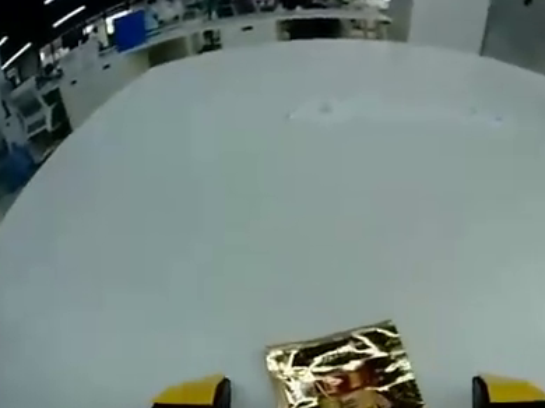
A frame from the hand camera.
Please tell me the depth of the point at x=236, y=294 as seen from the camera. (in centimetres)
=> 15.7 centimetres
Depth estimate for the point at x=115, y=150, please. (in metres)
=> 0.345 metres
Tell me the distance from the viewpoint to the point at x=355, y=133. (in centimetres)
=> 27.8 centimetres
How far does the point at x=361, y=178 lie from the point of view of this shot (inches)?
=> 8.7 inches
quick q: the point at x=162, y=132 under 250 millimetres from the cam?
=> no
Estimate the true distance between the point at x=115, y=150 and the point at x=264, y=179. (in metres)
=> 0.238 metres
